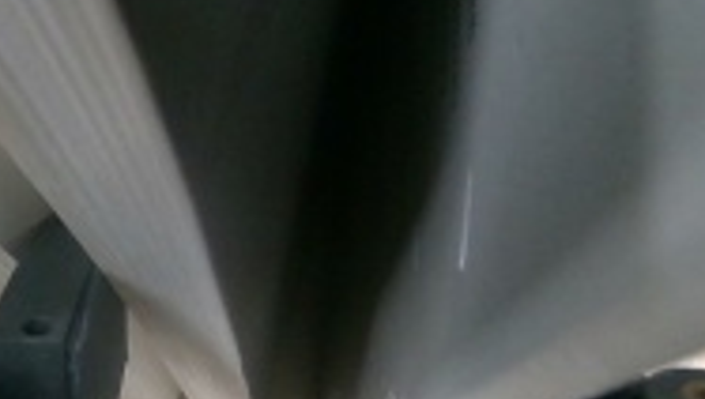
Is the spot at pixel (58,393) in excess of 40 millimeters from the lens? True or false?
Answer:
True
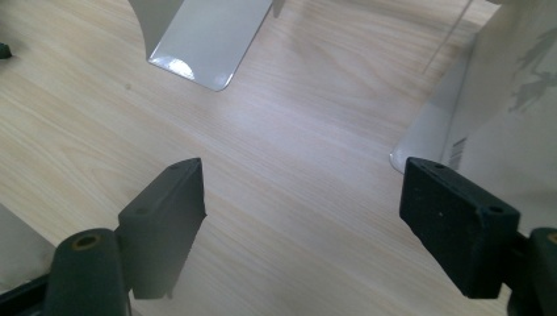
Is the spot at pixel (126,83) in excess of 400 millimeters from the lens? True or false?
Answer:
False
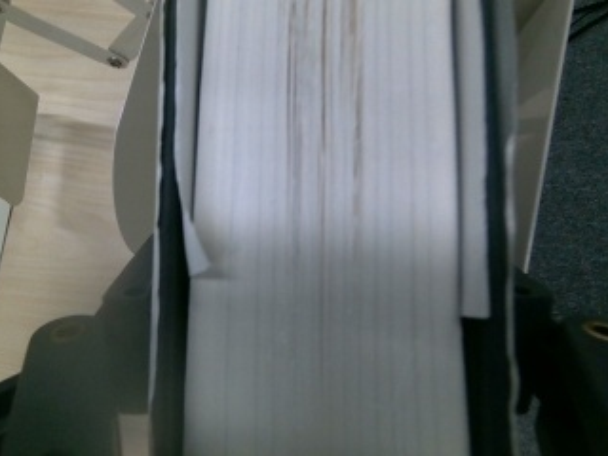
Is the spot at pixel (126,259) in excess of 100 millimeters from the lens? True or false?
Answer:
True
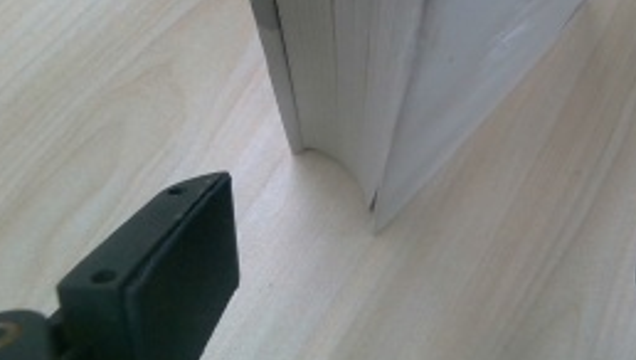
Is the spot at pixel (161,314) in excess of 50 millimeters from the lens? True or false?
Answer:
True
